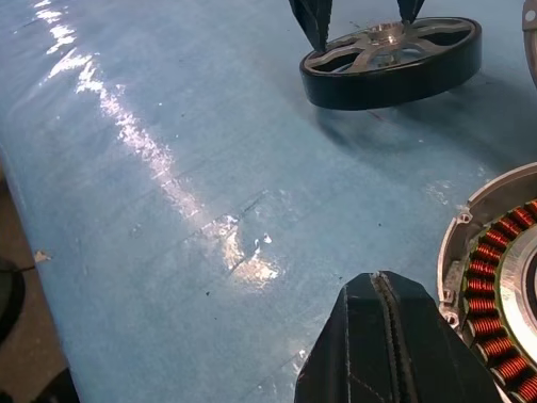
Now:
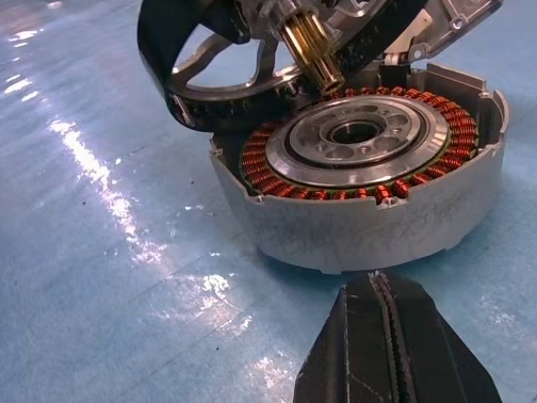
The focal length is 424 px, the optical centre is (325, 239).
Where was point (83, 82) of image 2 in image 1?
[155, 63]
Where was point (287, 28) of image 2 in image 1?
moved
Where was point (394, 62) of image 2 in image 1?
out of view
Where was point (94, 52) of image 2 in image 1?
[154, 12]
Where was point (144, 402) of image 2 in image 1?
out of view
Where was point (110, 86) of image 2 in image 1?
[192, 77]
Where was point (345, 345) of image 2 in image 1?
on the gripper
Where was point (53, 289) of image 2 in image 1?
out of view
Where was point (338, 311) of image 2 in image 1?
on the gripper
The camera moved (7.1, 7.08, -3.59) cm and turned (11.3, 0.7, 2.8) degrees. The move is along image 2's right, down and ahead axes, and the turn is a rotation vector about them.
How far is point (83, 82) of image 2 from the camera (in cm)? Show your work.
Same point in image 1: (155, 63)
Lens distortion: small
Corrected for the turn = (155, 63) rotated by (-11.3, -0.7, -2.8) degrees = (153, 162)
Shift in y = 162 - 82 = 80 px
Pixels from centre = 162 - 239 = -77 px
Depth = (focal length · move down - pixels from centre · move ahead) / shift = (424 · 7.08 - (-77) · (-3.59)) / 80 = (3001.92 - 276.43) / 80 = 2725.49 / 80 = 34.1 cm
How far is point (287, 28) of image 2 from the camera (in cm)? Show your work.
Same point in image 1: it moved, so can't triangulate
Depth ≈ 12.0 cm
